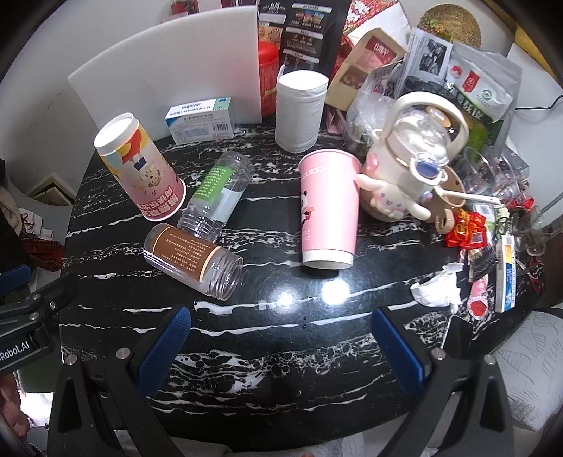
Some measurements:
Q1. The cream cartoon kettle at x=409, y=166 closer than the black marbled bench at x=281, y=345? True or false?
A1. True

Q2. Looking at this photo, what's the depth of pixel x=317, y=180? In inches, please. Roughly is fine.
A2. 10 inches

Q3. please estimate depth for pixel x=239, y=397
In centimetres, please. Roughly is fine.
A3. 22 centimetres

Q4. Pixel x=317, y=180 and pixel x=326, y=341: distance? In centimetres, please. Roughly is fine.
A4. 20 centimetres

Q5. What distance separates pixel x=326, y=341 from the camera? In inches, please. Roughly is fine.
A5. 10 inches

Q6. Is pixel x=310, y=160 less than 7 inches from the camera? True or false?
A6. False

